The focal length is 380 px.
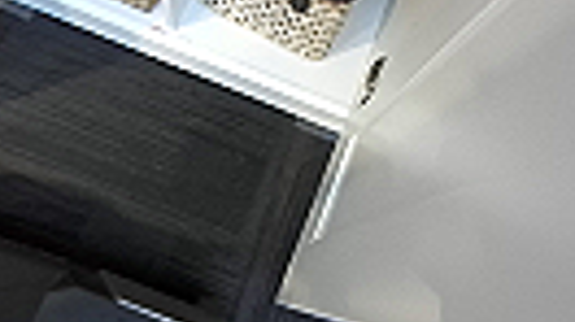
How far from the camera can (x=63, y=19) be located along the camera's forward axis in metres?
0.802

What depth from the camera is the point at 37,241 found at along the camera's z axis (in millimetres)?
681

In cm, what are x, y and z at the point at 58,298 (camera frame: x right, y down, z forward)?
(-27.1, 16.3, 43.1)

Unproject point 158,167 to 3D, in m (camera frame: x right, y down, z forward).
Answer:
(-0.260, 0.014, 0.762)

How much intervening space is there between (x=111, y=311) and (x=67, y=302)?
2.03 inches

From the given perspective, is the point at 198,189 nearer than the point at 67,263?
No

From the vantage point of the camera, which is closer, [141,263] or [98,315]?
[98,315]

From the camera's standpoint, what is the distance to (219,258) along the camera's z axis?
0.737m

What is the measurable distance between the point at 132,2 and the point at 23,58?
0.263 meters

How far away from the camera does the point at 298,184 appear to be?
80.3 centimetres

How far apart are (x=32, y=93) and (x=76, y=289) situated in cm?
49.9

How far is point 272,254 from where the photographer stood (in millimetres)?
757

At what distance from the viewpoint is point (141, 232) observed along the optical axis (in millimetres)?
722

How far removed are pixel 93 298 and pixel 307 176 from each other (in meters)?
0.481

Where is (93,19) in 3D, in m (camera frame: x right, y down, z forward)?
(-0.393, -0.287, 0.770)

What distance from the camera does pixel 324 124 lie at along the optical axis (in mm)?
803

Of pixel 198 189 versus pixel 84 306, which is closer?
pixel 84 306

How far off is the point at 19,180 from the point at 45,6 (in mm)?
365

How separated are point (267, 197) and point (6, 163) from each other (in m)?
0.510

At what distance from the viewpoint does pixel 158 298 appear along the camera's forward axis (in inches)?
19.53

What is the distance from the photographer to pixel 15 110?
735mm
